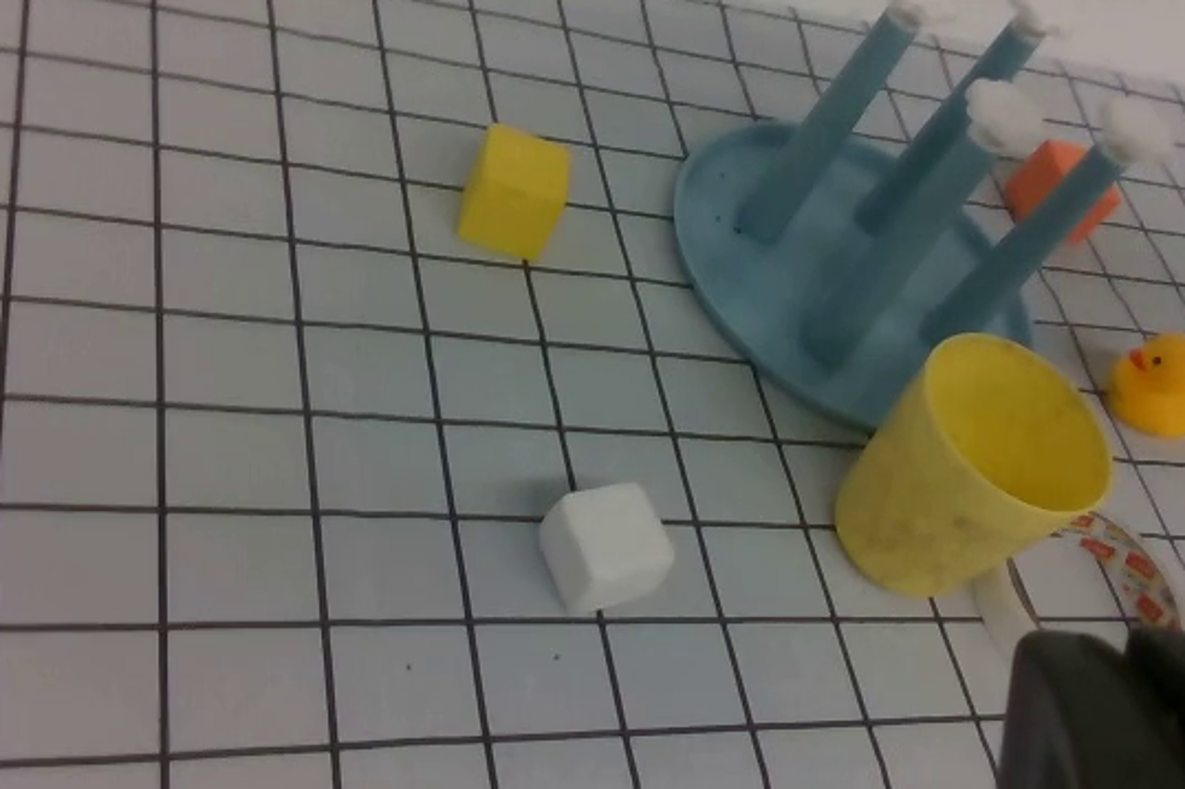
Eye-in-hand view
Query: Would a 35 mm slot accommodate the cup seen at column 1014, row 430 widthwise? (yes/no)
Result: no
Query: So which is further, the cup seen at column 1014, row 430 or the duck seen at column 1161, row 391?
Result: The duck, it's more distant.
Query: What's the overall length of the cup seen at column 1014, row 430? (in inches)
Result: It measures roughly 4.4 in.
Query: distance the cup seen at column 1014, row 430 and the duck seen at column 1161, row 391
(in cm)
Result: Just about 16.3 cm.
